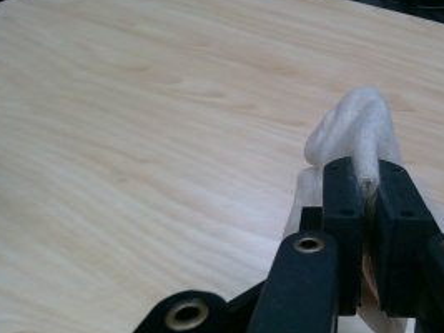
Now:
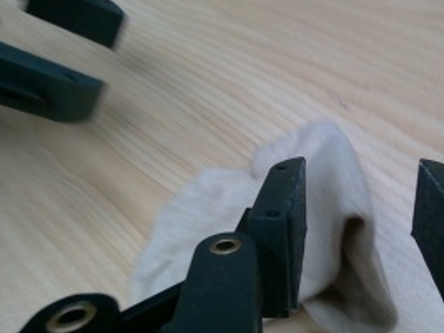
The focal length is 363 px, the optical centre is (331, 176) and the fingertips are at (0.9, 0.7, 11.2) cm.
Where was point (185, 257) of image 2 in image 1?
out of view
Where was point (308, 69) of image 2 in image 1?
[100, 151]
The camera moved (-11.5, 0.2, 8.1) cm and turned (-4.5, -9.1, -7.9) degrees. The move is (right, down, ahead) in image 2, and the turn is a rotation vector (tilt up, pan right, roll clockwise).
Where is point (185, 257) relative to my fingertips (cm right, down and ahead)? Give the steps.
Match in image 1: out of view, so can't triangulate
Depth by eye ≈ 14.2 cm
Right of the camera = (x - centre x) · depth / focal length = (185 - 331) · 14.2 / 363 = -5.7 cm
Down from the camera = (y - centre y) · depth / focal length = (257 - 176) · 14.2 / 363 = 3.2 cm
Offset = (right, down, depth) - fingertips = (-5.7, 3.2, 14.2) - (0.9, 0.7, 11.2) = (-6.6, 2.5, 3.0) cm
Between the fingers? no
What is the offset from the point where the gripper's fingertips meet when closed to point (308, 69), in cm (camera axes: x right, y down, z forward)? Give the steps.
Match in image 1: (100, 151)
Lens distortion: small
Corrected for the turn = (100, 151) rotated by (4.5, 9.1, 7.9) degrees = (179, 100)
Shift in x = 179 - 308 = -129 px
Pixels from centre = 179 - 331 = -152 px
Depth = (focal length · move right - pixels from centre · move ahead) / shift = (363 · (-11.5) - (-152) · 8.1) / (-129) = (-4174.5 - (-1231.2)) / (-129) = -2943.3 / (-129) = 22.8 cm
Right of the camera = (x - centre x) · depth / focal length = (308 - 331) · 22.8 / 363 = -1.4 cm
Down from the camera = (y - centre y) · depth / focal length = (69 - 176) · 22.8 / 363 = -6.7 cm
Offset = (right, down, depth) - fingertips = (-1.4, -6.7, 22.8) - (0.9, 0.7, 11.2) = (-2.3, -7.4, 11.6) cm
Between the fingers? no
